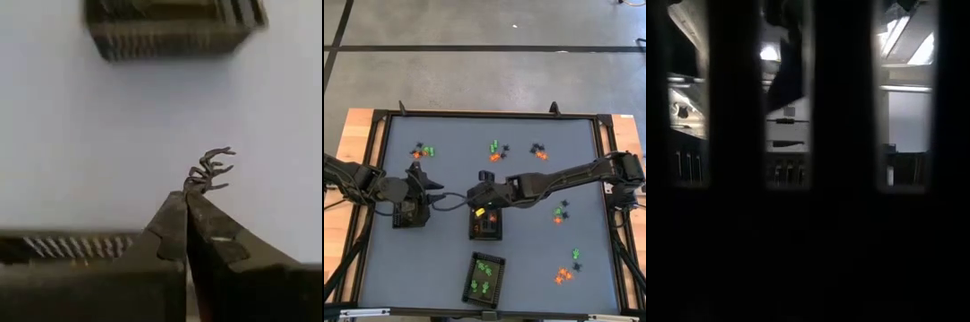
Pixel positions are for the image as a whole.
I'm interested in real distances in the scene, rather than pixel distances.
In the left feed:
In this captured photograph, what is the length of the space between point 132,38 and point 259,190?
6.55 inches

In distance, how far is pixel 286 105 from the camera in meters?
0.281

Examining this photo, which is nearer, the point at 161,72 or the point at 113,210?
the point at 113,210

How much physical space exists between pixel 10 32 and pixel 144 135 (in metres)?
0.170

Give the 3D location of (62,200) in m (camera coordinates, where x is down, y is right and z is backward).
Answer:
(0.031, -0.077, -0.229)

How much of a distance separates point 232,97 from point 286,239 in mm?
135

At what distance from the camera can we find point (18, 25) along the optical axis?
28.4 centimetres

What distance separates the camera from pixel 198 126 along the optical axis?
263 mm

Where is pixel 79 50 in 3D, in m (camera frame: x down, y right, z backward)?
(-0.107, -0.078, -0.280)

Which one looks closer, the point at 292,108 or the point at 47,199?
the point at 47,199

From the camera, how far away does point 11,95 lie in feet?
0.841

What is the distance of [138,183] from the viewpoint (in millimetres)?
240

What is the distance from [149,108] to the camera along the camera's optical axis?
265 mm

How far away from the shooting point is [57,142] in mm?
245

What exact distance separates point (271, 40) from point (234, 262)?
0.306 meters

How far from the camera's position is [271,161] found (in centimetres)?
25.8

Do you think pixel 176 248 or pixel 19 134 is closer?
pixel 176 248
